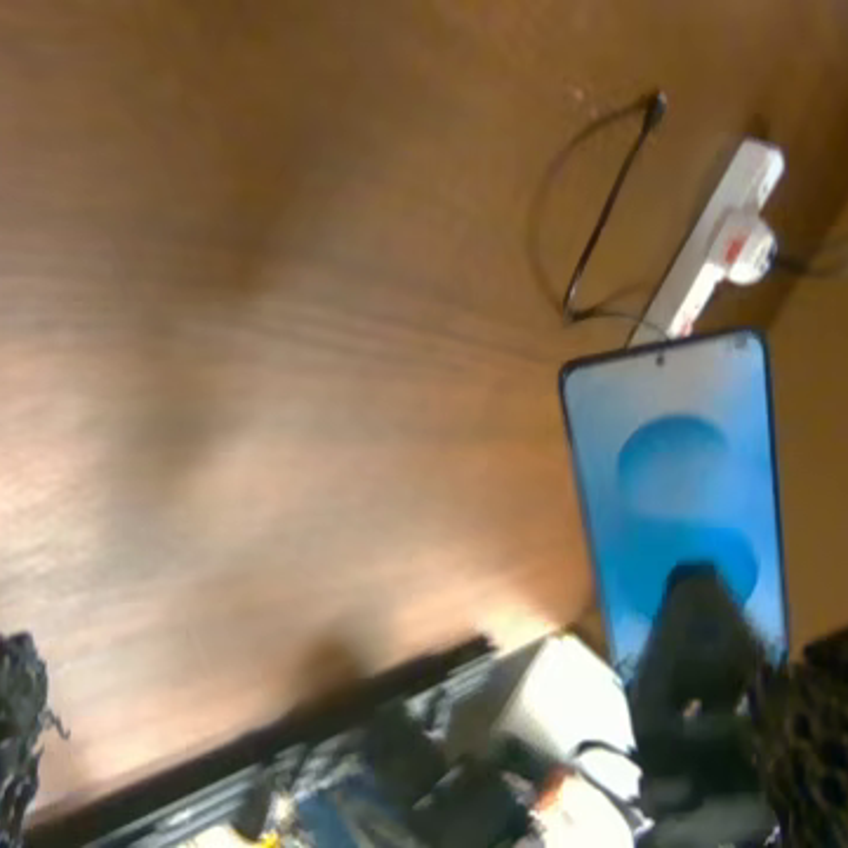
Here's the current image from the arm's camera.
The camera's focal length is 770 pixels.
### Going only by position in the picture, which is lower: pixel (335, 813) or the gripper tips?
Pixel (335, 813).

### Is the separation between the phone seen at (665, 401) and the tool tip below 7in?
No.

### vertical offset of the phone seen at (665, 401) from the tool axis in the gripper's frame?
Down 2.2in.

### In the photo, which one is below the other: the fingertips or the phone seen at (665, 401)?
The fingertips.

